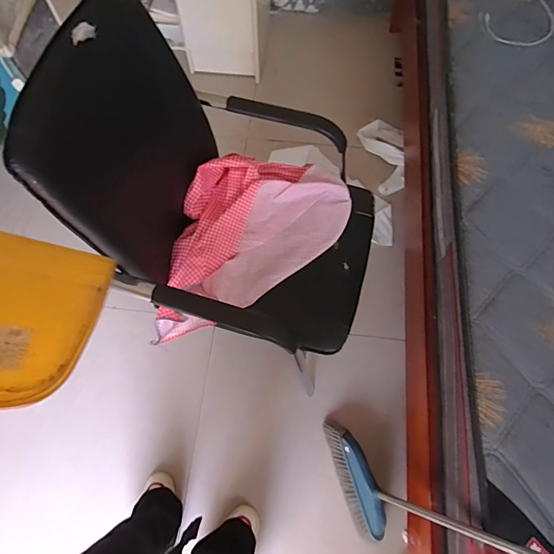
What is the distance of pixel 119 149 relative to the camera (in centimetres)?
81.6

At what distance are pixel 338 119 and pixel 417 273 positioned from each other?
86.8cm

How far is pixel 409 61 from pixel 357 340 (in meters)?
1.134

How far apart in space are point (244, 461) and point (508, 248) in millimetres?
938

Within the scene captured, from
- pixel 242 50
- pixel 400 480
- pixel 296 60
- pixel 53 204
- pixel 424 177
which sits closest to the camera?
pixel 53 204

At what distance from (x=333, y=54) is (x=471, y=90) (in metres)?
1.129

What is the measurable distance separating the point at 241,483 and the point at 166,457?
248mm

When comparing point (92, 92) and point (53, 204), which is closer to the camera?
point (53, 204)

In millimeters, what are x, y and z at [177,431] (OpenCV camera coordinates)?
(-318, 493, 1298)

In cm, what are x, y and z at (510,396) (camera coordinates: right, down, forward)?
(46.7, 24.0, 84.0)

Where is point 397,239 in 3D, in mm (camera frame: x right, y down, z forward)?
(437, -138, 1502)

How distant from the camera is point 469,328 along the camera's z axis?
91.5cm

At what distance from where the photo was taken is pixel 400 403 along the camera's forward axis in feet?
4.072

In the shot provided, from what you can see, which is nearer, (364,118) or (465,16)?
(465,16)

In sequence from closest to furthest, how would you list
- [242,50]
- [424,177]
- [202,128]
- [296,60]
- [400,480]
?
[202,128] → [400,480] → [424,177] → [242,50] → [296,60]

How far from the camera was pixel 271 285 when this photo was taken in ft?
3.343

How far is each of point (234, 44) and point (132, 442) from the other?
1.561m

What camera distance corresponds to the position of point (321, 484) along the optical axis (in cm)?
122.4

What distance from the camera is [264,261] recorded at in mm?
1036

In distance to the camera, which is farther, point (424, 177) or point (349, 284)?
point (424, 177)

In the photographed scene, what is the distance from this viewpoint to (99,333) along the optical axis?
1.292 metres

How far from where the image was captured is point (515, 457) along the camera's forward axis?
806mm

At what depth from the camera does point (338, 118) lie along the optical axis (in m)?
1.774
